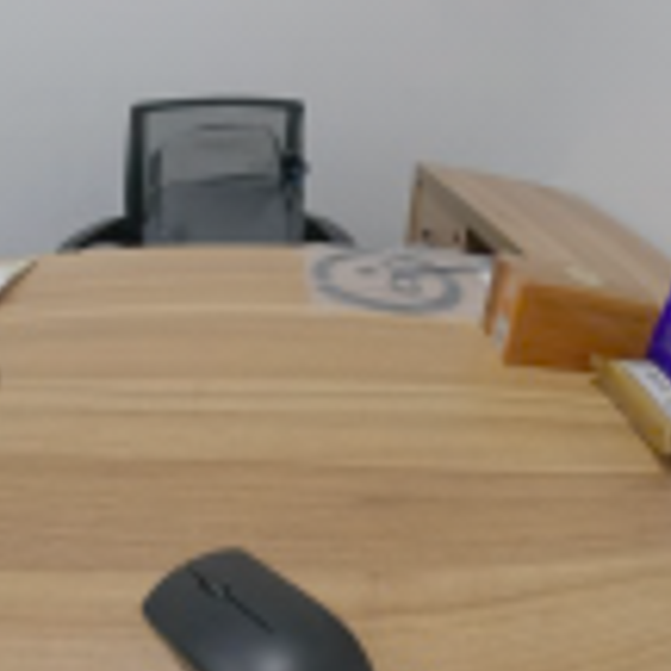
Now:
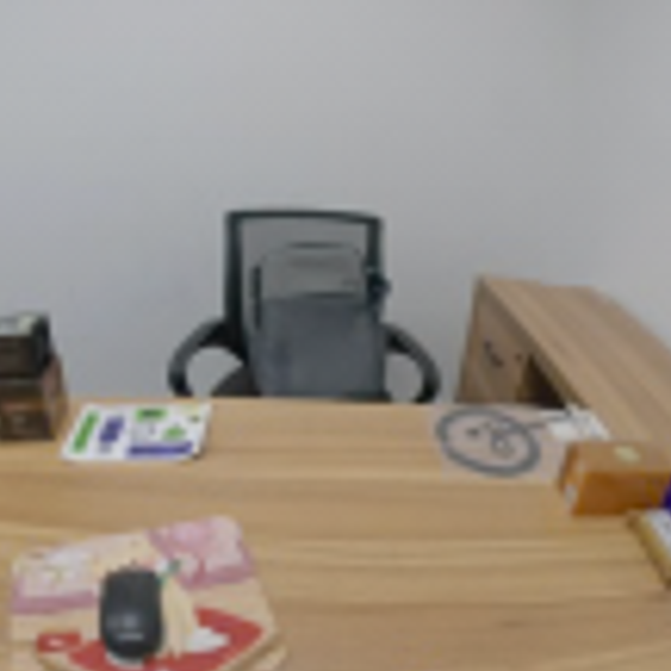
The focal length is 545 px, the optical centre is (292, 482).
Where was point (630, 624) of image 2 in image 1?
[608, 517]
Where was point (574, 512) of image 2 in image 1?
[509, 358]
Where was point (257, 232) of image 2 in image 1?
[162, 122]
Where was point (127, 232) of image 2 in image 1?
[42, 147]
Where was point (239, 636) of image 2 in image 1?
out of view
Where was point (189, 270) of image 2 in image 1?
[106, 181]
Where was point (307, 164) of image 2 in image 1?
[232, 64]
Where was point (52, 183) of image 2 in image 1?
out of view
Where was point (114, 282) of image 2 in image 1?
[29, 200]
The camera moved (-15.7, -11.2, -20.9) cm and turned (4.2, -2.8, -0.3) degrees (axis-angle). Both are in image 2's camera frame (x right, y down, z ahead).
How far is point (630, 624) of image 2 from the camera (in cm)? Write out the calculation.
Same point in image 1: (608, 517)
Lens distortion: too large to triangulate
Depth ≈ 50.0 cm
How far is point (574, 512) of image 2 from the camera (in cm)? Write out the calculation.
Same point in image 1: (509, 358)
Lens distortion: too large to triangulate
Depth ≈ 62.8 cm
